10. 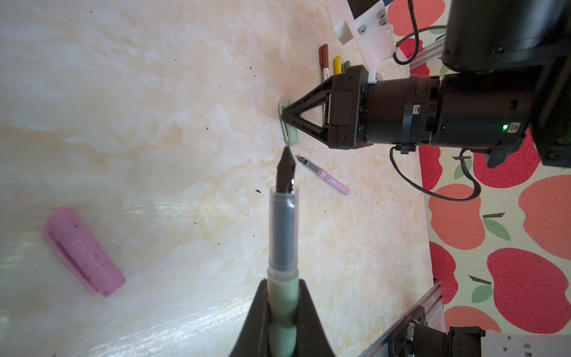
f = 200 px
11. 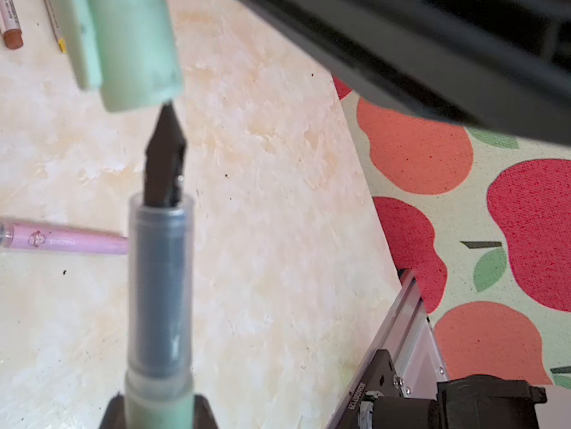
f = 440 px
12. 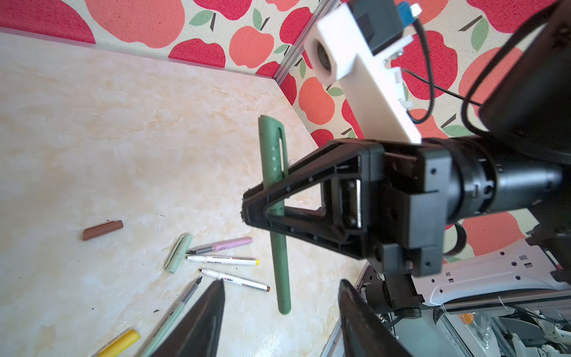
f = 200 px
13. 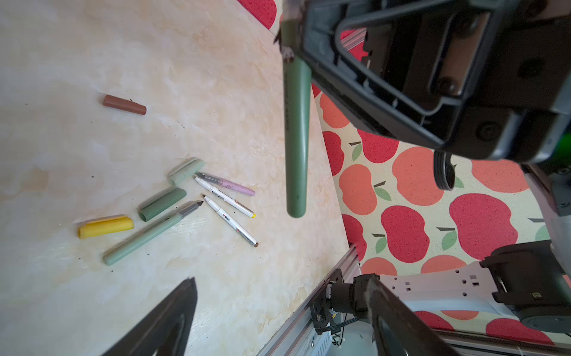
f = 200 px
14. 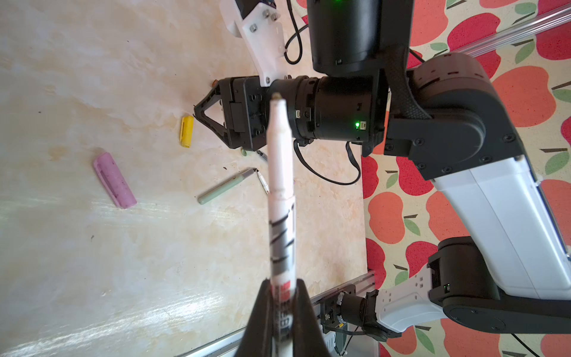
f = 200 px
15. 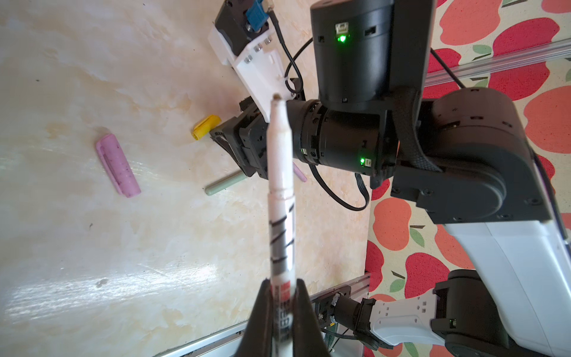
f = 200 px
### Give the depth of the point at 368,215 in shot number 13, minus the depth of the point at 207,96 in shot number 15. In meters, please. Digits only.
0.503

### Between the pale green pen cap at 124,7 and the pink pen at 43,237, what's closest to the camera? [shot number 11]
pale green pen cap

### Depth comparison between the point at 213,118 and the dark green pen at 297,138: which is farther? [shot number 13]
point at 213,118

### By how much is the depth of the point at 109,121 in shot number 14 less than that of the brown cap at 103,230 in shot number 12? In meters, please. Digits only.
0.048

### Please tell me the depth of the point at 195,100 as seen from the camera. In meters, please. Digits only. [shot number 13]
0.334

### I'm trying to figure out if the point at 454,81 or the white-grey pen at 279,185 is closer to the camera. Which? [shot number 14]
white-grey pen at 279,185

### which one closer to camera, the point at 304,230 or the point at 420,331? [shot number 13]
point at 420,331

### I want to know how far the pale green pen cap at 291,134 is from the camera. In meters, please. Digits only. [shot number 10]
0.269

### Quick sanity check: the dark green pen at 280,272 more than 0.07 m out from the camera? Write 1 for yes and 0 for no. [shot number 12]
1

